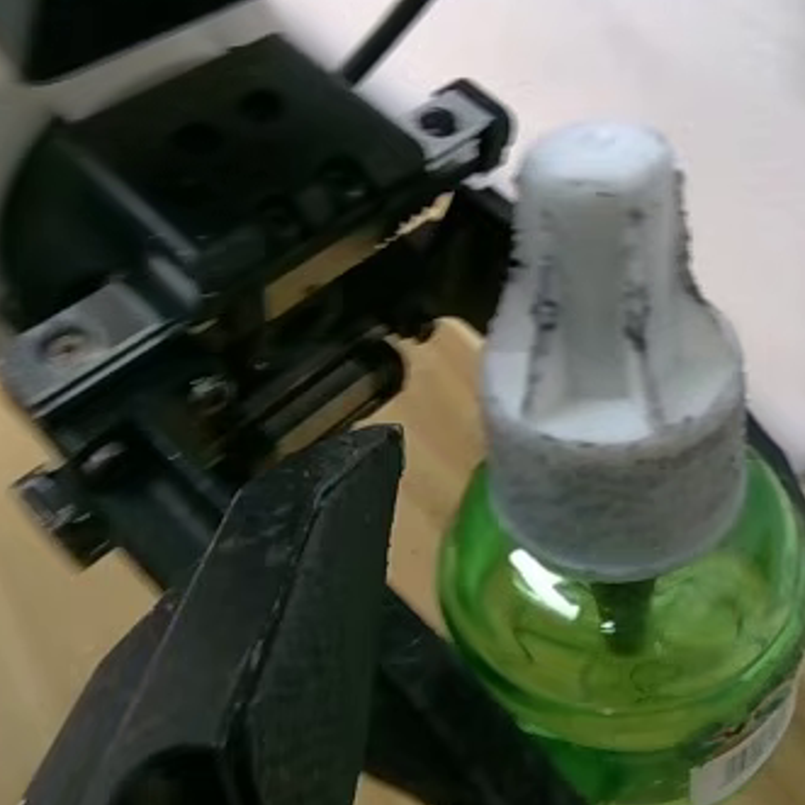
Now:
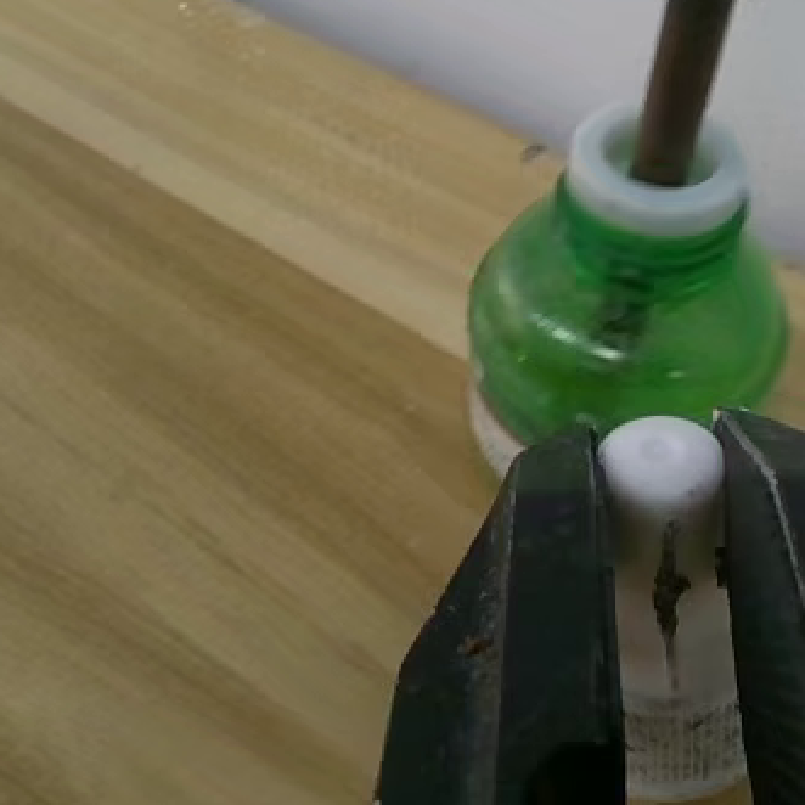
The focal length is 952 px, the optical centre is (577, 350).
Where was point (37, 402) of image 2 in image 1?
out of view
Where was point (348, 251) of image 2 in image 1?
out of view
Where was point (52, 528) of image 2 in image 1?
out of view
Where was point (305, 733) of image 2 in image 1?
out of view
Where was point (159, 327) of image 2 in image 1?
out of view
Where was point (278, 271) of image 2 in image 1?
out of view
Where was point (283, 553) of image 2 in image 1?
out of view
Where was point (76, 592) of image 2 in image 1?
out of view
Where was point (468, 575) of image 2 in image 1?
on the gripper
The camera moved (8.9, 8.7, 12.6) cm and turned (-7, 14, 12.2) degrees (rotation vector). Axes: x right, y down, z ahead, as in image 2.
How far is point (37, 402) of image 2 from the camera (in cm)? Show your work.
In image 1: out of view, so can't triangulate
Estimated depth ~ 13.4 cm
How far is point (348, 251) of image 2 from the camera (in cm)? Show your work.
In image 1: out of view, so can't triangulate
Estimated depth ~ 15.7 cm
